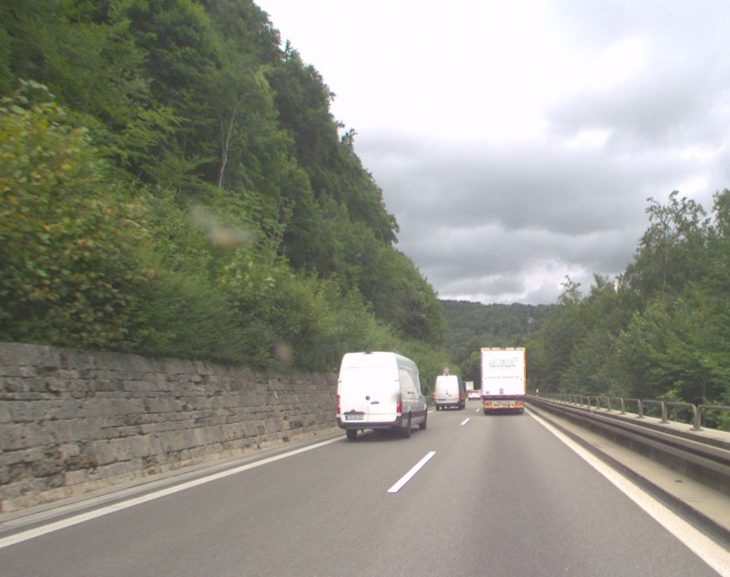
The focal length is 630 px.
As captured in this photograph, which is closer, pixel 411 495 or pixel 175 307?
pixel 411 495

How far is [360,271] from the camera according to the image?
74.4m

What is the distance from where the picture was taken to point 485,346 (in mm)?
35093

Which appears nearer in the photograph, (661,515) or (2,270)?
(661,515)

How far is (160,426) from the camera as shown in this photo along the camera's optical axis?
12955 mm

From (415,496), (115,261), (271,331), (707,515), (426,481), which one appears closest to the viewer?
(707,515)

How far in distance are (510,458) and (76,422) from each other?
7.95m

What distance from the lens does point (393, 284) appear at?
81.0m

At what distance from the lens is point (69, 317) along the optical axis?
458 inches

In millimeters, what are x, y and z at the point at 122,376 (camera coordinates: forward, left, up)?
(12404, 4181, -1645)

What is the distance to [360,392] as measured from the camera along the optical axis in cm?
1750

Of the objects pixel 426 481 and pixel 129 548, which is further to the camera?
pixel 426 481

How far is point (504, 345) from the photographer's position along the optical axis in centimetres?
3460

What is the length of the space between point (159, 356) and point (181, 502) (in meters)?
5.12

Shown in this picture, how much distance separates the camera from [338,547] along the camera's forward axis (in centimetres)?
601

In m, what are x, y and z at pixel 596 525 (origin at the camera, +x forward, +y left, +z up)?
(6.27, -2.52, -2.54)

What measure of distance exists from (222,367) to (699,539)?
1303 cm

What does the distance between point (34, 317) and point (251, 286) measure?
19.7 ft

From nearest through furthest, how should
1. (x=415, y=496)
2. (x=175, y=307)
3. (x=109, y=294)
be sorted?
(x=415, y=496), (x=109, y=294), (x=175, y=307)

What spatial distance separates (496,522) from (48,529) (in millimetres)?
5099

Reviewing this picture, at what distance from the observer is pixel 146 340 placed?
13652 millimetres

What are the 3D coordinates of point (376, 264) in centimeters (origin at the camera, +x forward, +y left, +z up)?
(8148, -209, 284)

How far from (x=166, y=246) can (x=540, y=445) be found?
10368 mm
